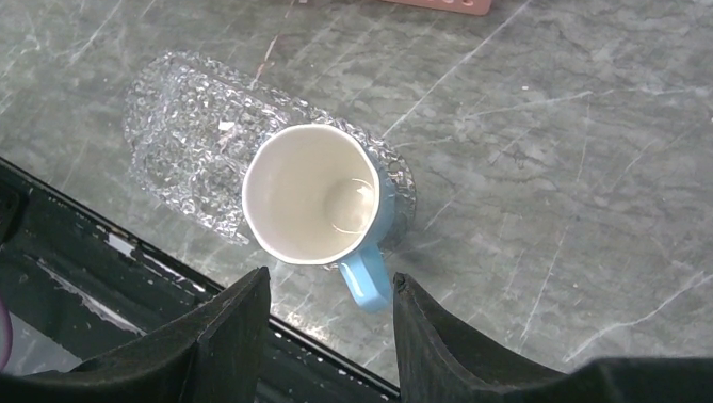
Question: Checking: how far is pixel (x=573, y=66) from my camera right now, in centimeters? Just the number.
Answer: 35.4

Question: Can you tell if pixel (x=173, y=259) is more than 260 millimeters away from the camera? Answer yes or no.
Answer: Yes

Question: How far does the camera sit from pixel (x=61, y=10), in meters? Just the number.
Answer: 0.468

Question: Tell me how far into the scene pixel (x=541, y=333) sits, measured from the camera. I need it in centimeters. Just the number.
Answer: 33.8

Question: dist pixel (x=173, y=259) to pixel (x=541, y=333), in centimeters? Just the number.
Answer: 31.6

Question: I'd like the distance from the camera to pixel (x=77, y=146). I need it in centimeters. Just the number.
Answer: 44.6

